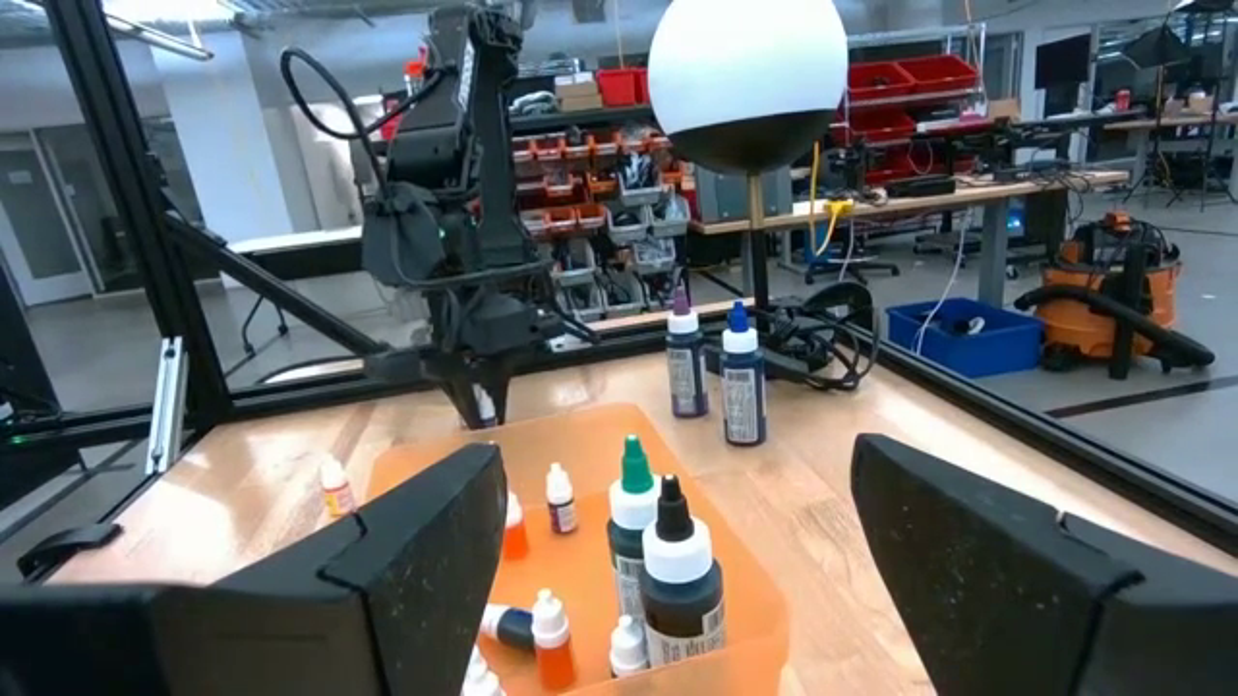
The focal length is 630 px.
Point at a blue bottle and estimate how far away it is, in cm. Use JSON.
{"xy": [741, 347], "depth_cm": 49.1}
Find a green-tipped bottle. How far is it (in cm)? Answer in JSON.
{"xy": [633, 492], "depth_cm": 28.0}
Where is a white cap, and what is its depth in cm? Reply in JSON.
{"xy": [552, 635], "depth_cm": 29.3}
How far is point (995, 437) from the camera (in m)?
0.483
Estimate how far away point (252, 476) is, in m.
0.562
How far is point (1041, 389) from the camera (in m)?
2.386
